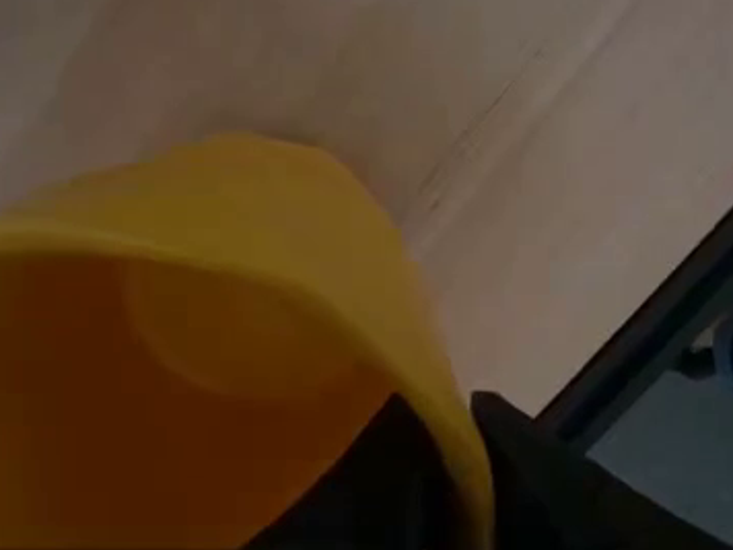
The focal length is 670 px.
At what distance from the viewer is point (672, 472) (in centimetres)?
116.2

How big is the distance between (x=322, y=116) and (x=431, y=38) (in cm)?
3.2

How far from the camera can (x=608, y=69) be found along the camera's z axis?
0.545 ft

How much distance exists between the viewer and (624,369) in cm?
19.3

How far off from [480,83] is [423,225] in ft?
0.126

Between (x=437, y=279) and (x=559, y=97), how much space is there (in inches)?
2.21

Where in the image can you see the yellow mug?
(118, 396)

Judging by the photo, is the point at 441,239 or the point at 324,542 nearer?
the point at 324,542

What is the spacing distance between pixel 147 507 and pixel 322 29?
0.114 m

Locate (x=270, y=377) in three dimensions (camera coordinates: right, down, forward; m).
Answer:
(-0.025, 0.027, 0.175)

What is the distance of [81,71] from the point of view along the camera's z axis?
0.160 metres

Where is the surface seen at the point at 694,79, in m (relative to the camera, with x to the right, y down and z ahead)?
(0.084, -0.050, 0.168)

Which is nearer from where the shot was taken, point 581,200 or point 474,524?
point 474,524

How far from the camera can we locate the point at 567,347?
19.4 cm

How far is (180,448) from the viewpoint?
15.5cm

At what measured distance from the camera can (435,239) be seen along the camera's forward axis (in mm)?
180

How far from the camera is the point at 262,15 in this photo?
157 mm
